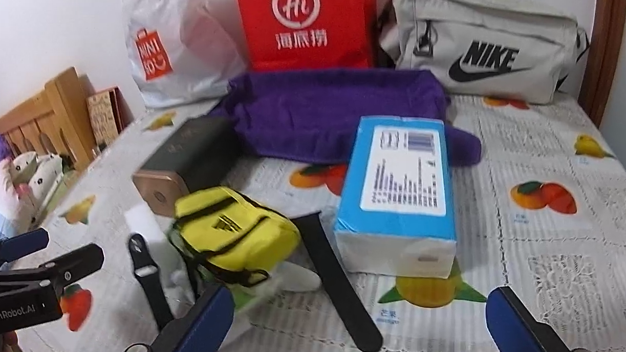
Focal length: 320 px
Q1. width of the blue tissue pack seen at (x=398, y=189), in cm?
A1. around 8.7 cm

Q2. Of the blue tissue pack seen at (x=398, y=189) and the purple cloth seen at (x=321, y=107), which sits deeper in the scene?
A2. the purple cloth

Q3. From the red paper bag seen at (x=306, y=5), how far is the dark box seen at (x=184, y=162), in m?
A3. around 0.337 m

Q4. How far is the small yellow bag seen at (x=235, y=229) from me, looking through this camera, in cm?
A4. around 22.7 cm

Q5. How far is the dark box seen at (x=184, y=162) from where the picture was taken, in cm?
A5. around 29.1 cm

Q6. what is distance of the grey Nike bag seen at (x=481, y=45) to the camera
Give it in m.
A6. around 0.432 m

